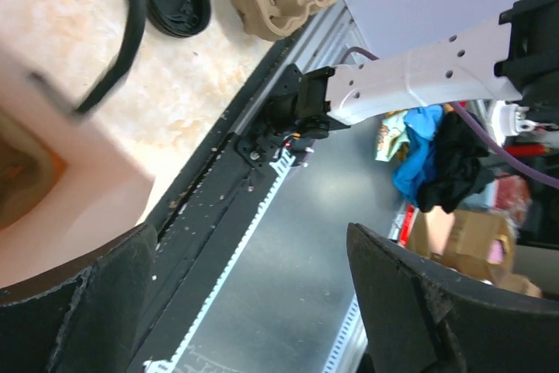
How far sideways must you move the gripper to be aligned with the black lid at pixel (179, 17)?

9 cm to the left

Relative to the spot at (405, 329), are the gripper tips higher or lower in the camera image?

higher

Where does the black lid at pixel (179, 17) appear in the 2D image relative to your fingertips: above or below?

above

